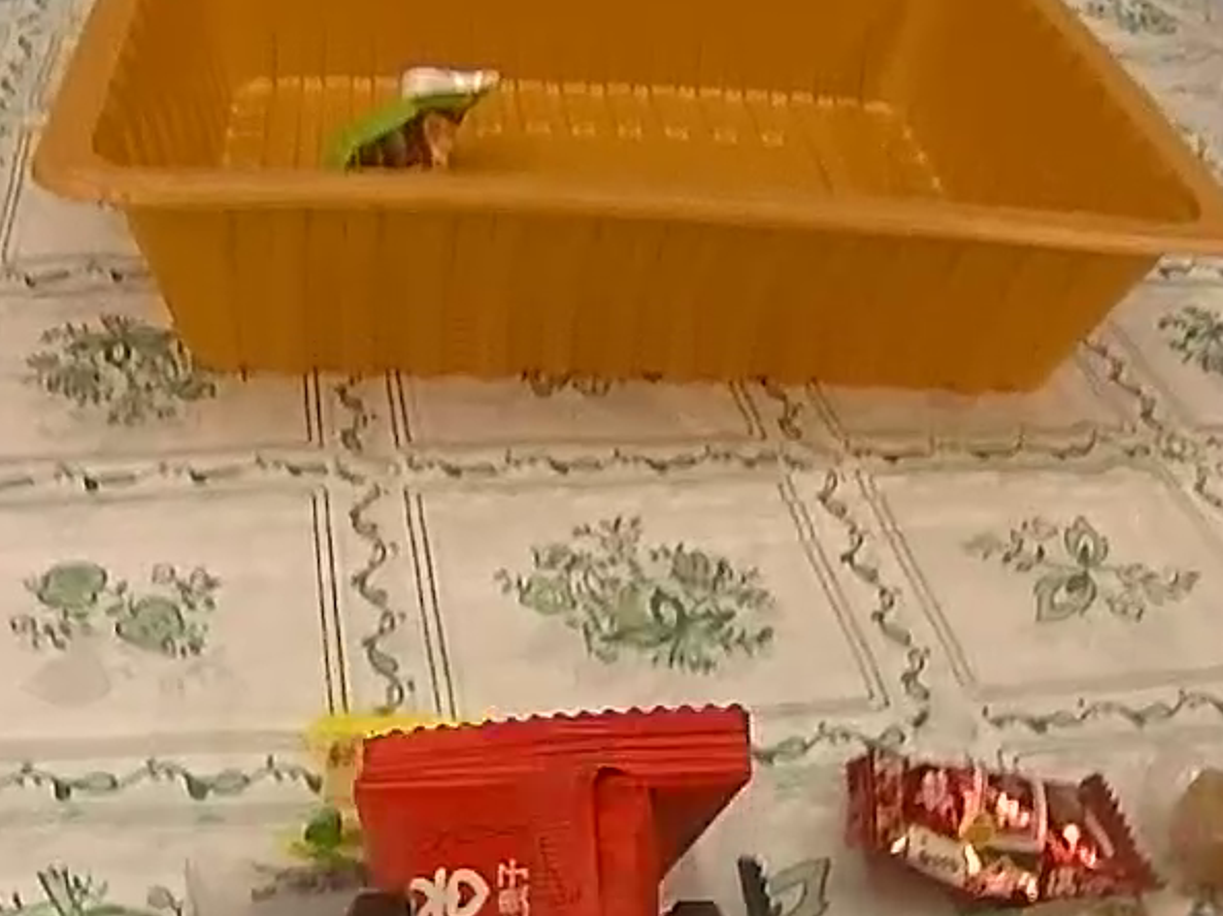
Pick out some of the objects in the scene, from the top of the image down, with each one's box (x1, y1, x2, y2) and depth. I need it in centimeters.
green candy wrapper: [322, 66, 497, 171]; 39.4 cm
yellow candy wrapper: [287, 712, 443, 871]; 24.7 cm
red candy wrapper: [848, 751, 1153, 908]; 24.2 cm

